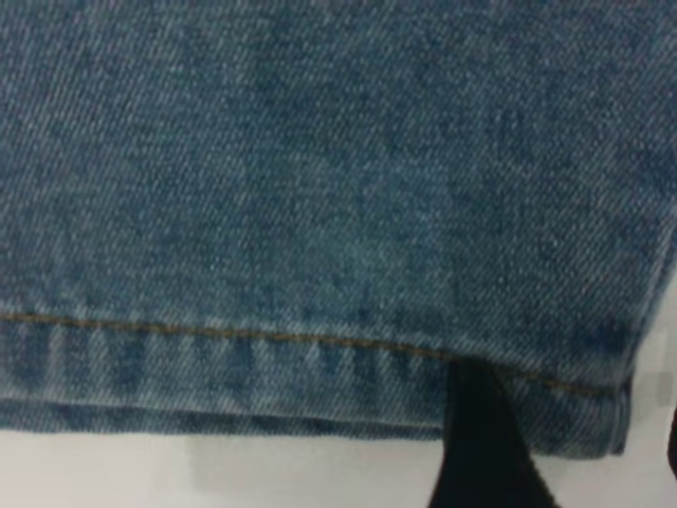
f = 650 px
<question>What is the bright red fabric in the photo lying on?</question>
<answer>The fabric is blue denim rather than bright red, and it lies on a pale surface.</answer>
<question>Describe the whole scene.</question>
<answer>A piece of blue denim fills most of the view, with a line of orange-brown stitching running along its lower edge. It lies on a pale, whitish surface. A dark gripper finger reaches up from the bottom and overlaps the edge of the fabric, and another dark part shows at the right side.</answer>
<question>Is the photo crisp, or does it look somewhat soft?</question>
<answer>It looks somewhat soft, with fine details slightly blurred.</answer>
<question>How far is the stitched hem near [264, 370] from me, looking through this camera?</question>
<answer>It's about 5.0 inches away.</answer>
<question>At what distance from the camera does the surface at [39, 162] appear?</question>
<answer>It's roughly 4.6 inches from the lens.</answer>
